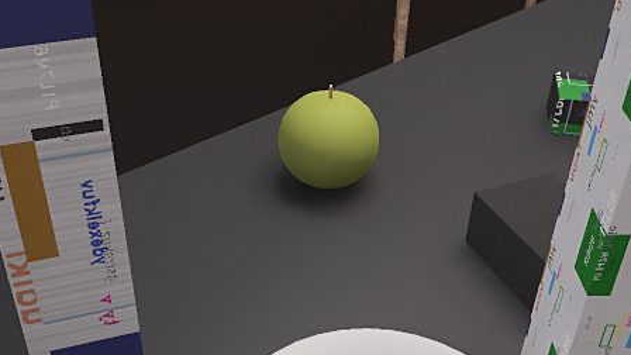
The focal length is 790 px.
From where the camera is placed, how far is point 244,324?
0.487m

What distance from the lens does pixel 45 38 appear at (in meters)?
0.289

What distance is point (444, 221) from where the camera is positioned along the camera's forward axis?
1.903 feet

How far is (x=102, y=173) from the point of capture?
32.8 cm

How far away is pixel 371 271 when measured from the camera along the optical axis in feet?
1.747
